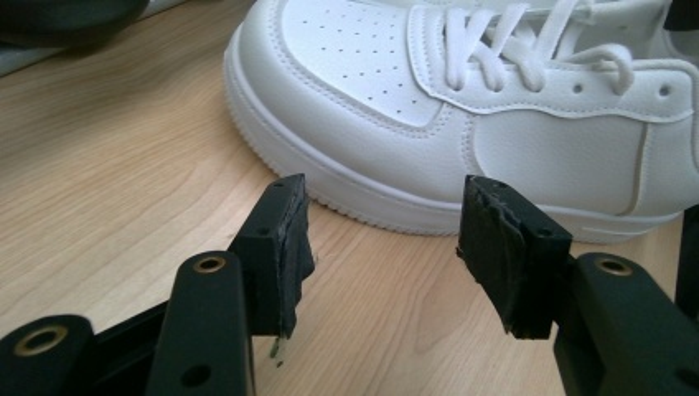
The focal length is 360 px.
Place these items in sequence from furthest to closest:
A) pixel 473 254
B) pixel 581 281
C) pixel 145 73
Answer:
pixel 145 73 > pixel 473 254 > pixel 581 281

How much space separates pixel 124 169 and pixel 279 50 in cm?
8.4

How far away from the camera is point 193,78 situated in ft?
0.611

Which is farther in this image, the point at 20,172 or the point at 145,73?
the point at 145,73

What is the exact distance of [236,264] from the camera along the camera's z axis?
7.0 cm

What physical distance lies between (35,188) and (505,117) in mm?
190

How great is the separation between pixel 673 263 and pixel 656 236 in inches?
0.77

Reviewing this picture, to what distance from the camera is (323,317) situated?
0.152 m

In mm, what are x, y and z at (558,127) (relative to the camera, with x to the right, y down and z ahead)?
(88, -30, 150)

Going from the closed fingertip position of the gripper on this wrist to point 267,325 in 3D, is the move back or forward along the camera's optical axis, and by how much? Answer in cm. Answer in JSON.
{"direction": "back", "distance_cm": 3.5}

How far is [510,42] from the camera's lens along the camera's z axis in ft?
0.485

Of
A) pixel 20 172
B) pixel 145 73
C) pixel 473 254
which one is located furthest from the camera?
pixel 145 73

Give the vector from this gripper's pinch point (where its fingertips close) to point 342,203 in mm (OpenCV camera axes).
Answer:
(-13, -5, 55)

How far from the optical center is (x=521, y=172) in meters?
0.160

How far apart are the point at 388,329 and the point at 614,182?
12.3cm

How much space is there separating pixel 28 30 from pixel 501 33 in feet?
0.620

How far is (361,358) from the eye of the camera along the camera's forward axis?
14.9 centimetres

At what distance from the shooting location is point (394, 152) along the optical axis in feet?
0.480

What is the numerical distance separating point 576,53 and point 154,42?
0.207m

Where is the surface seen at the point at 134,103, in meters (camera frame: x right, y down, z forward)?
(-0.102, -0.045, 0.169)

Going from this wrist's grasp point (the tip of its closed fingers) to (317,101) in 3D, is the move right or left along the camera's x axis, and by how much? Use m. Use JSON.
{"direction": "left", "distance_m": 0.022}

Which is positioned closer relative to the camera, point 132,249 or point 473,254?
point 473,254

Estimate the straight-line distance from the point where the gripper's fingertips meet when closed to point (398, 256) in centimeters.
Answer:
6.9

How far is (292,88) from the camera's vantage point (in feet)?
0.454

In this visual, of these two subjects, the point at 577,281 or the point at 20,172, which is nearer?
the point at 577,281

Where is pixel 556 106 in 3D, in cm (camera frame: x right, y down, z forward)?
(8.5, -3.8, 14.6)

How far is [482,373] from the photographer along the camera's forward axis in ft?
0.539
